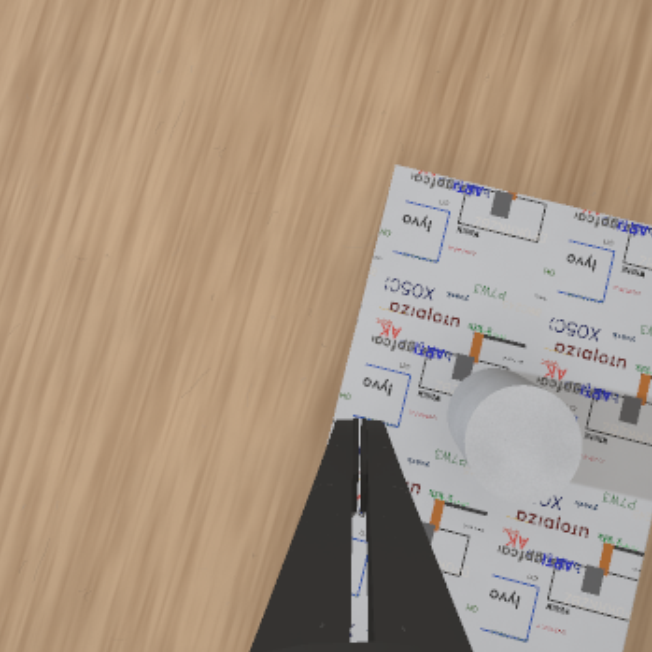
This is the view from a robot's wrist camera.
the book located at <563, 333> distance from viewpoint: 31.6 cm
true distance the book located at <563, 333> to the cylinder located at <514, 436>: 7.6 cm
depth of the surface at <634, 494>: 31.8 cm
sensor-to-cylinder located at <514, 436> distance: 26.3 cm
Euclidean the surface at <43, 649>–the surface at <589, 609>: 26.0 cm
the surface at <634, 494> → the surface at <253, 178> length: 23.5 cm
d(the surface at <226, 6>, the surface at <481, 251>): 17.8 cm
